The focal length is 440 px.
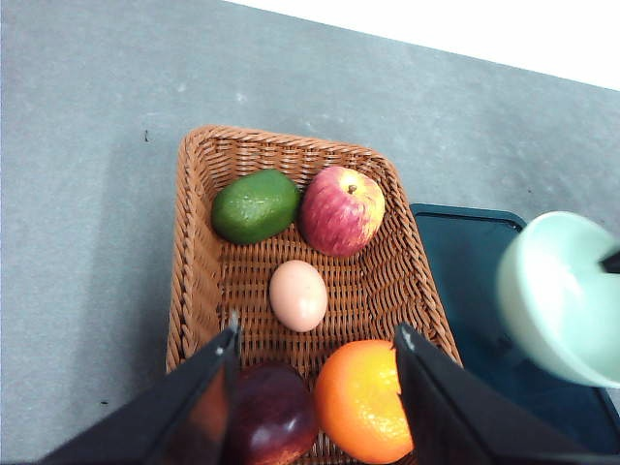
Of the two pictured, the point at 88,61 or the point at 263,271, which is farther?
the point at 88,61

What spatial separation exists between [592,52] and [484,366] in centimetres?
68.1

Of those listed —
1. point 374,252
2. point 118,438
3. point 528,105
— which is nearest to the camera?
point 118,438

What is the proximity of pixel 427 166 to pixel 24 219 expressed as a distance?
0.419m

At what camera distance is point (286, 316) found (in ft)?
1.067

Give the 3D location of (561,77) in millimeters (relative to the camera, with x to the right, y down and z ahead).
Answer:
(443, -288, 822)

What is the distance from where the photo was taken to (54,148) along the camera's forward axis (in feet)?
1.294

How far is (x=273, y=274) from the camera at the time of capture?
34.6 centimetres

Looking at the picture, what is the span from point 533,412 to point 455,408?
14.11 inches

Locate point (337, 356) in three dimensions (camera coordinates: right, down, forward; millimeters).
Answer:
(10, 84, 299)

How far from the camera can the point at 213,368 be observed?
99 millimetres

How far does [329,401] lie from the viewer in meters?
0.279

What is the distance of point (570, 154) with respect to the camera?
0.663 meters

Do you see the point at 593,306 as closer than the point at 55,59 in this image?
Yes

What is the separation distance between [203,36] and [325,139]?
0.696 ft

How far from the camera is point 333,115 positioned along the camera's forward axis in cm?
54.5

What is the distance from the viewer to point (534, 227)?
0.378 m

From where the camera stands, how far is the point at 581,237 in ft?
1.312

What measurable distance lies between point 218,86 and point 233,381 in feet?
1.501

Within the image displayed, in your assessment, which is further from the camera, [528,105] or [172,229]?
[528,105]

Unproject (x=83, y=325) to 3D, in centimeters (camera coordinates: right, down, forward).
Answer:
(-17.0, 6.6, 31.6)

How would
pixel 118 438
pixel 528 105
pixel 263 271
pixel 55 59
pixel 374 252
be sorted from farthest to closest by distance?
1. pixel 528 105
2. pixel 55 59
3. pixel 374 252
4. pixel 263 271
5. pixel 118 438

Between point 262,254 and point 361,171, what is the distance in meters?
0.128
